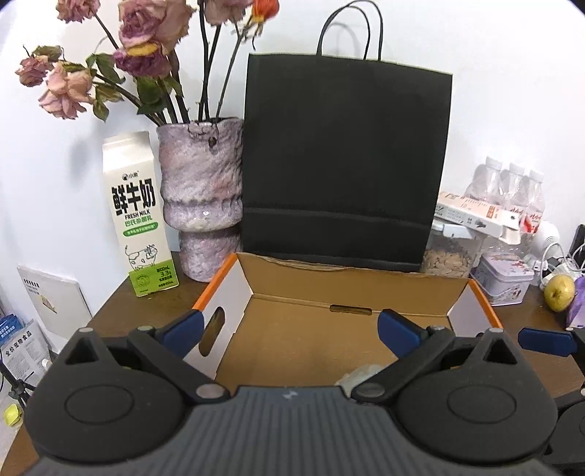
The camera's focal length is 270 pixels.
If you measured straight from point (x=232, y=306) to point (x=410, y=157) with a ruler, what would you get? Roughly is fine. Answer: Just about 280 mm.
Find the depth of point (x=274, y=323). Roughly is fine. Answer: Its depth is about 336 mm.
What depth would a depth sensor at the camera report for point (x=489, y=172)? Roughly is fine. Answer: It's roughly 366 mm from the lens.
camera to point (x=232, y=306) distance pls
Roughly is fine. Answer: Maybe 319 mm.
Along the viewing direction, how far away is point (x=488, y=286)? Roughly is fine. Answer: Looks like 359 mm.
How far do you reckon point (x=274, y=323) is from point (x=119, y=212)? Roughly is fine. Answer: Somewhere around 250 mm.
